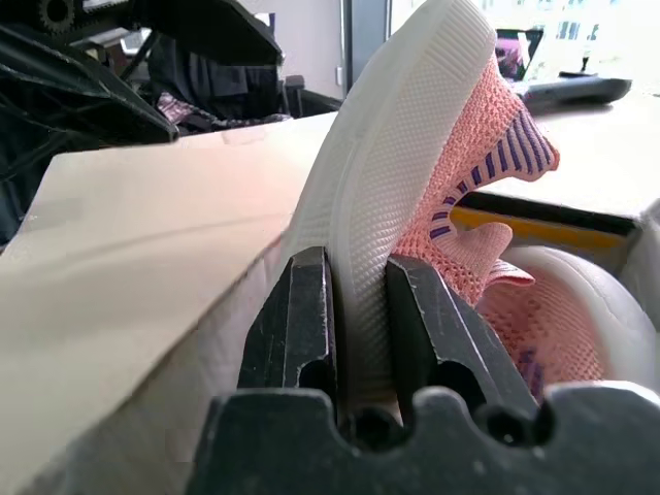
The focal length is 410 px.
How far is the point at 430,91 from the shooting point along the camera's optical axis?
98mm

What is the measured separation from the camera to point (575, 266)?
0.127 meters

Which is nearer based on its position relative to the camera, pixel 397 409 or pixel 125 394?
pixel 397 409

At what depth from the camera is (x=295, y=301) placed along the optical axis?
0.070m

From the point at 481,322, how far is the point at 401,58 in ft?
0.221

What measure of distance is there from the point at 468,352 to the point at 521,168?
82 mm

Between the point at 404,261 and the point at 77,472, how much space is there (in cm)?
12.3

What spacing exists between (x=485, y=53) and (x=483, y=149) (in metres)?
0.025

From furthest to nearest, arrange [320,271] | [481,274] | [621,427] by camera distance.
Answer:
[481,274] → [320,271] → [621,427]

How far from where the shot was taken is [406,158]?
0.310 ft

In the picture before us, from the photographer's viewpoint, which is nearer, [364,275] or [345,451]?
[345,451]

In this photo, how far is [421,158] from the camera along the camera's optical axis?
0.096 metres

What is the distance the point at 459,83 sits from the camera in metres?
0.101

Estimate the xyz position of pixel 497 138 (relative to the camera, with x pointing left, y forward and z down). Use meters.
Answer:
(-0.050, 0.117, -0.031)

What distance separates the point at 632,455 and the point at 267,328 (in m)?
0.051

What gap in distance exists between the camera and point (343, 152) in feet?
0.321

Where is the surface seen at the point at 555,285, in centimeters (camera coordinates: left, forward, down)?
(-7.3, 12.8, 1.2)

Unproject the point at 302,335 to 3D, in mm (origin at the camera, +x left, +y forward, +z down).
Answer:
(3, 63, 14)

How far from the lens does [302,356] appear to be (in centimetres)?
6.1

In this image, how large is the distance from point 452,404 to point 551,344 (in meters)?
0.085

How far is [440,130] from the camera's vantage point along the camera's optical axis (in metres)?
0.099

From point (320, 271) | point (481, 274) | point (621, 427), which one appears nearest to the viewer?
point (621, 427)

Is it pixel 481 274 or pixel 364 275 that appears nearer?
pixel 364 275
